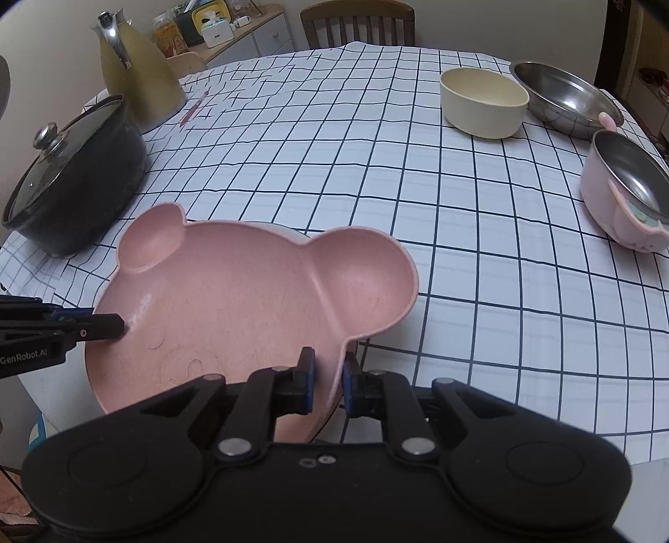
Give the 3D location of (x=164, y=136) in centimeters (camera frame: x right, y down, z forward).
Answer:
(-29.5, -26.7, 45.9)

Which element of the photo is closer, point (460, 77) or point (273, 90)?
point (460, 77)

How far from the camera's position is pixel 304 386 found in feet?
0.320

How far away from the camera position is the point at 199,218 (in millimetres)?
322

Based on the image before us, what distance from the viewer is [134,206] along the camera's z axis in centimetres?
36.8

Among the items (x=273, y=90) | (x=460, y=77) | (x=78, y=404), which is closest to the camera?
(x=78, y=404)

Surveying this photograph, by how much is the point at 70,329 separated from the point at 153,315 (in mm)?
66

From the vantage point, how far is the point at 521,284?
0.720 feet

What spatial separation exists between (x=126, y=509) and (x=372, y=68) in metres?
0.596

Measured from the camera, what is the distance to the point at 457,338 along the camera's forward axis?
0.210 m

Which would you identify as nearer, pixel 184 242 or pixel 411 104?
pixel 184 242

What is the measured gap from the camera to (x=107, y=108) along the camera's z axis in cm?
33.9

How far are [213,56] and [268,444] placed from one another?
3.033 feet

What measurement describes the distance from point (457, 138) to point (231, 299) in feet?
1.008

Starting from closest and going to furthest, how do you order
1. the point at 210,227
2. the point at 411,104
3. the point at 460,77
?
the point at 210,227, the point at 460,77, the point at 411,104

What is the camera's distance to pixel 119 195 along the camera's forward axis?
1.124ft

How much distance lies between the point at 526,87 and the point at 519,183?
155mm

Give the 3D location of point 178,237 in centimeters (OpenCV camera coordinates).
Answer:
(-10.8, -3.4, 20.5)

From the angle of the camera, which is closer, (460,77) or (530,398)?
(530,398)

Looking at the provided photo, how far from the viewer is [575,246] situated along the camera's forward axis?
22.4 cm

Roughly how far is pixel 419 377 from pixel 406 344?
0.027 metres

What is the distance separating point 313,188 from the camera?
12.23 inches

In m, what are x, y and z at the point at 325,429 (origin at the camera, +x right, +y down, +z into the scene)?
(-0.002, 0.097, 0.194)
